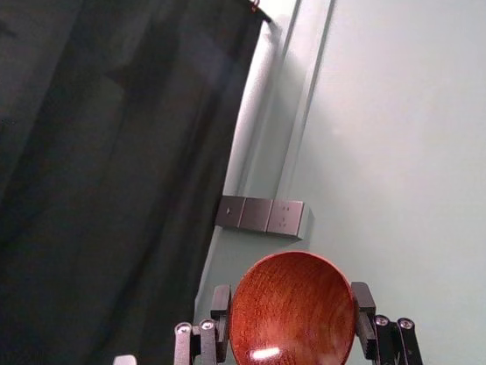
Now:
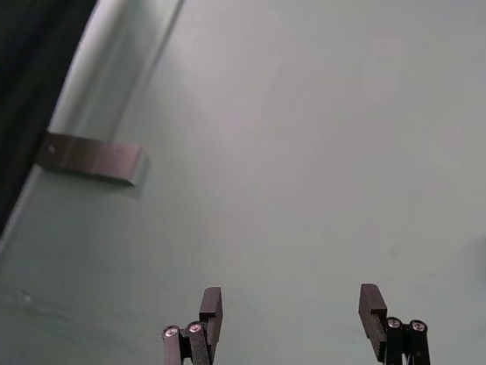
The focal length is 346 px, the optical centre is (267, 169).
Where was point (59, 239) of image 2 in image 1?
hidden
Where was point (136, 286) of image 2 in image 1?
hidden
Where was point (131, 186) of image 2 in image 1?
[299, 240]
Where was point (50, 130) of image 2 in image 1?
[224, 193]
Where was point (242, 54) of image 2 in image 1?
[391, 94]
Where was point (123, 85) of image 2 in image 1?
[279, 144]
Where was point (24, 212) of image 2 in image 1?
[211, 268]
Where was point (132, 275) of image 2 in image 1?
hidden
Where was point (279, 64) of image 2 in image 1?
[436, 97]
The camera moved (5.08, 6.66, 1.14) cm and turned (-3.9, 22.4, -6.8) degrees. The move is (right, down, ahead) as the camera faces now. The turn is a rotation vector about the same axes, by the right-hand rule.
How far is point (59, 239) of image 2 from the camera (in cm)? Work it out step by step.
Same point in image 1: hidden, so can't triangulate
Depth ~ 79.0 cm
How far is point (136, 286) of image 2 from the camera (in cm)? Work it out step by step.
Same point in image 1: hidden, so can't triangulate
Depth ~ 72.7 cm
